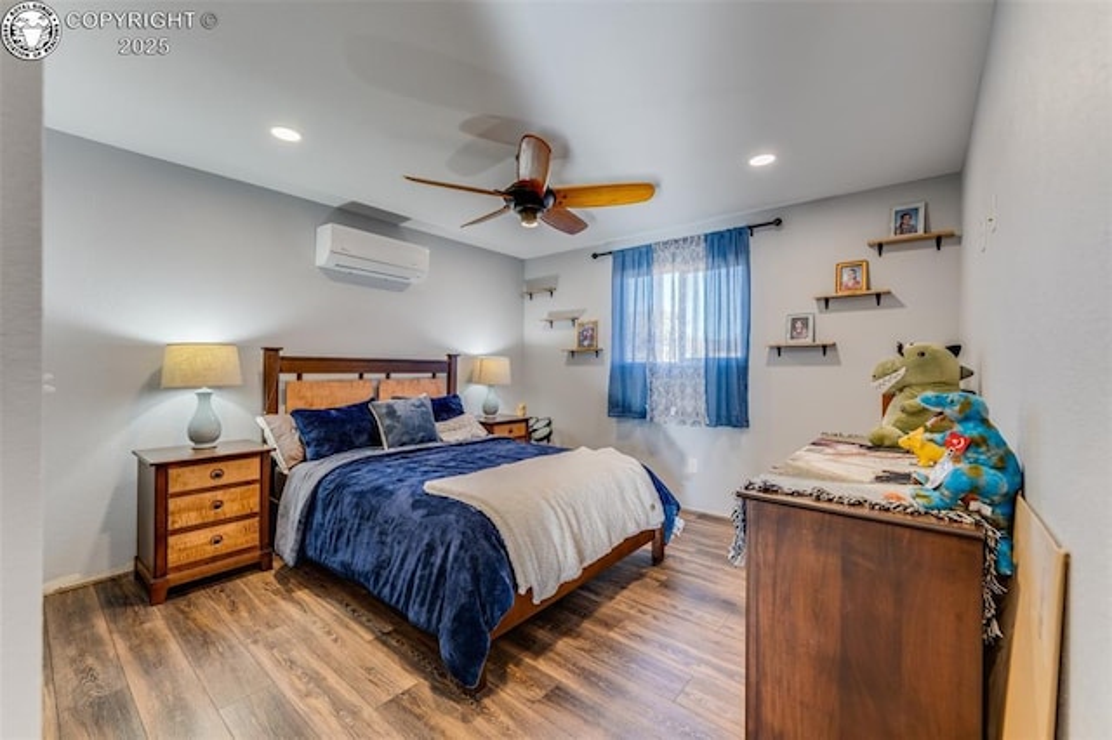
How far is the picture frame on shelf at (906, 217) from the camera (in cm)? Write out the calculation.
Opposite edges: (891, 219), (926, 219)
Actual span: about 23.3 cm
Span in pixels = 926 - 891 = 35 px
Focal length: about 450 px
Depth = focal length * actual span / span in pixels = 450 * 23.3 / 35 = 299.6 cm
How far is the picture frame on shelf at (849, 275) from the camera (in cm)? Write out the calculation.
Opposite edges: (834, 277), (869, 277)
Actual span: about 24.7 cm
Span in pixels = 869 - 834 = 35 px
Depth = focal length * actual span / span in pixels = 450 * 24.7 / 35 = 317.6 cm
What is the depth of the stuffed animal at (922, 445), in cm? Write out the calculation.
Opposite edges: (908, 432), (938, 462)
Actual span: about 14.0 cm
Span in pixels = sqrt((938 - 908)^2 + (462 - 432)^2) = 42 px
Depth = focal length * actual span / span in pixels = 450 * 14.0 / 42 = 150.0 cm
